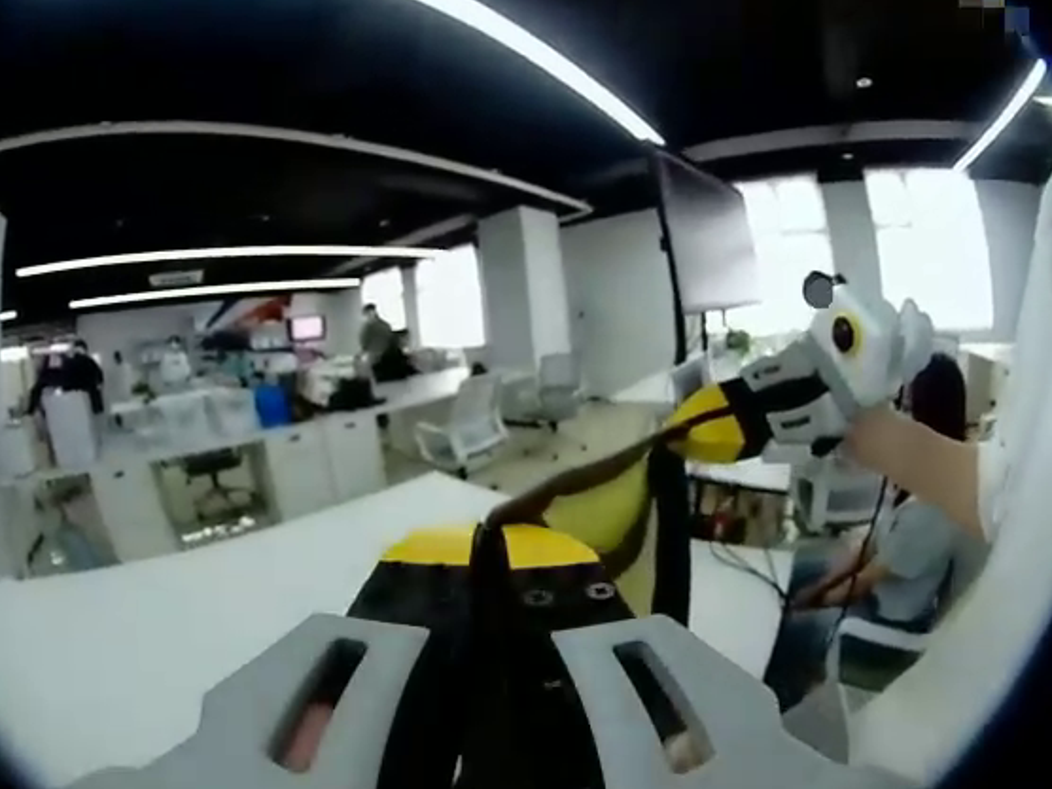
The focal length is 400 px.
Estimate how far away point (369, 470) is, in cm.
260.1
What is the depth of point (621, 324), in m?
5.032
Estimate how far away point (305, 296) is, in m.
6.814
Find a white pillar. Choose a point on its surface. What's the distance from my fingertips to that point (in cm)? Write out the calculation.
Where the fingertips would meet: at (477, 507), depth ≈ 12.4 cm
White pillar: at (517, 239), depth ≈ 450.6 cm
Ahead = object depth − fingertip depth = 450.6 − 12.4 = 438.2 cm
Right of the fingertips ≈ 36.9 cm
Down from the fingertips ≈ -135.6 cm
Total distance = √(ahead² + right² + down²) = √(438.2² + 36.9² + (-135.6)²) = 460.2 cm
